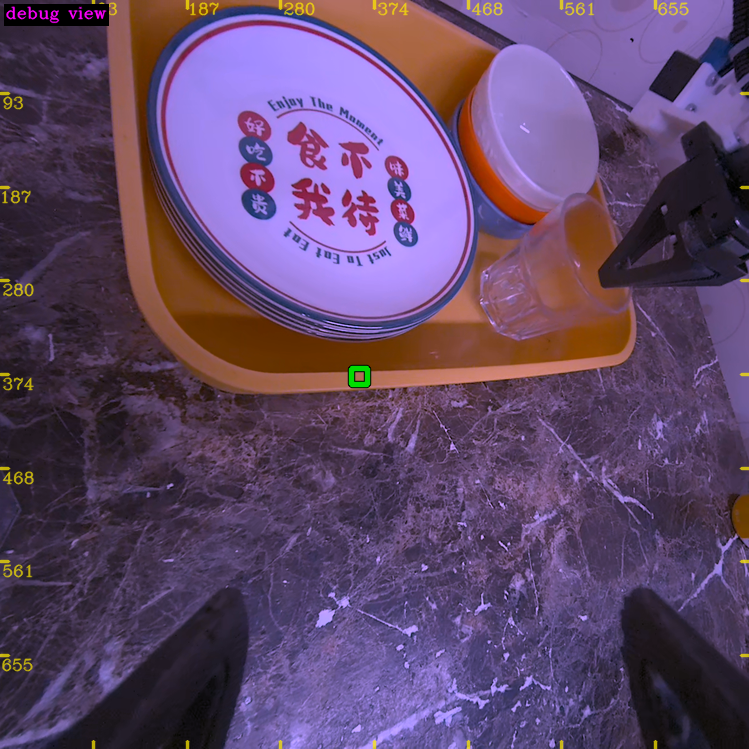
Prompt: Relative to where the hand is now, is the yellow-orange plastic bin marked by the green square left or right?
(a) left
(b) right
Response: a

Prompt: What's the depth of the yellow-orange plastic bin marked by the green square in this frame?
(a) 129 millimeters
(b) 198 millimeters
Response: b

